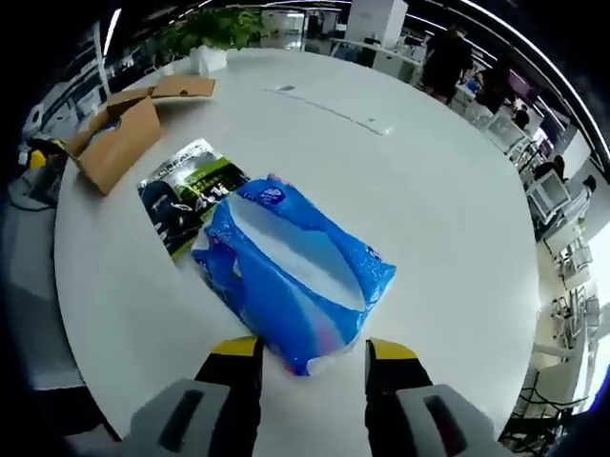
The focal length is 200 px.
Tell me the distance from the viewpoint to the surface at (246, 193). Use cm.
12.8 cm
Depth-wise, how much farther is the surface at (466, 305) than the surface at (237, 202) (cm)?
4.8 cm
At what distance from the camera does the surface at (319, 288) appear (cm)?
10.3 cm
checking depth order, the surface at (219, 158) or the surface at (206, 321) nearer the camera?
the surface at (206, 321)
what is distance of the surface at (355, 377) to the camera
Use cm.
13.5 cm
